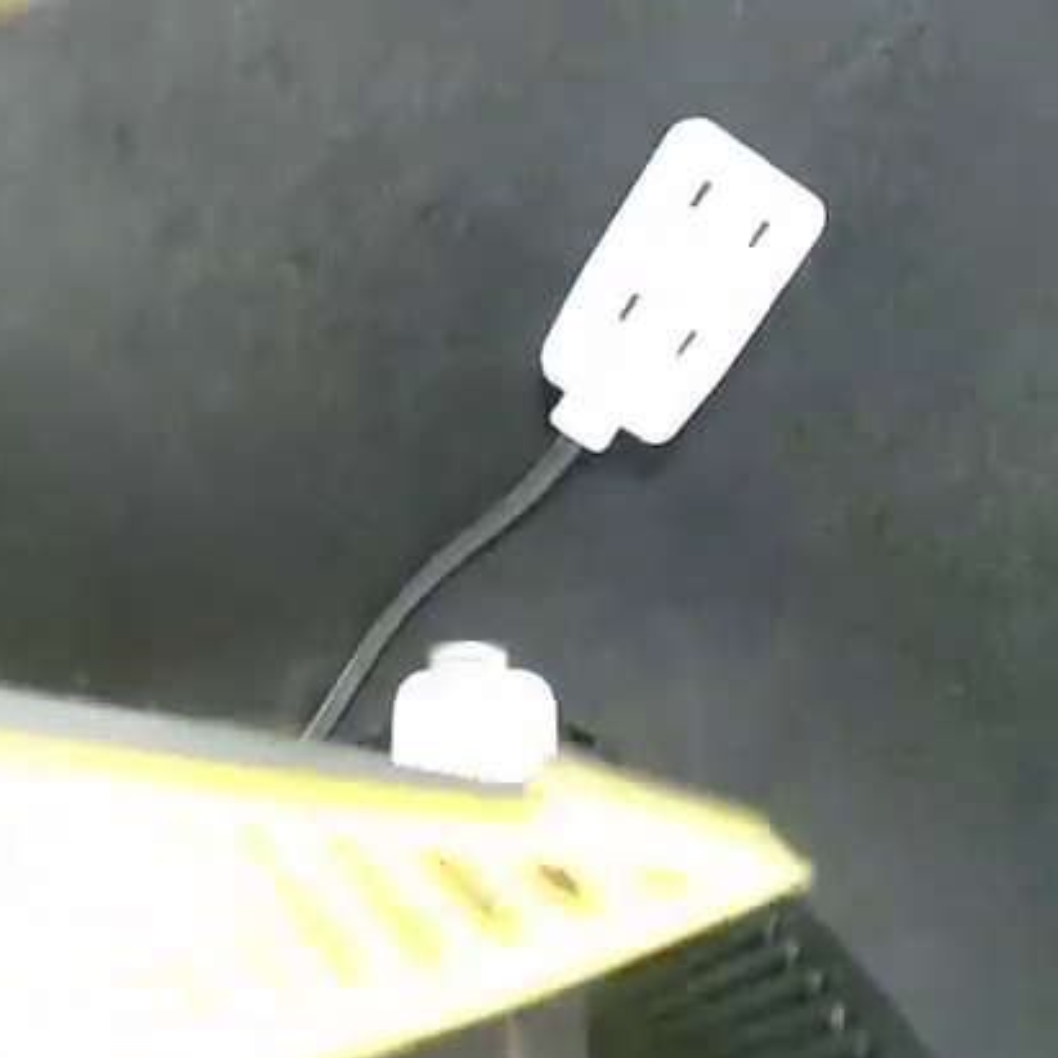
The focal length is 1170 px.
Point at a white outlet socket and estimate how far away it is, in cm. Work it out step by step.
Position in the image: (680, 281)
Endpoints: (573, 438), (760, 158)
Size in pixels = √((760 − 573)² + (438 − 158)²) = 337 px
Real size ≈ 6.1 cm
Distance = focal length × real size / size in pixels = 1170 × 6.1 / 337 = 21.2 cm
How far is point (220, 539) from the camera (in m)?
0.23
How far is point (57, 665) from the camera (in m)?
0.24
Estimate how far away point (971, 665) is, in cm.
24.8
